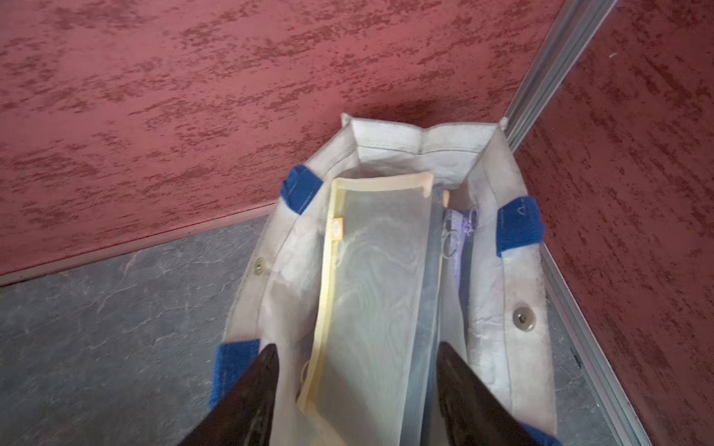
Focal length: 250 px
> Turned upside down, would this picture show the purple pouch seen at <459, 231> on the gripper's left?
yes
> Taking the gripper as zero, is the purple pouch seen at <459, 231>'s sideways error toward the camera's left or right?
right
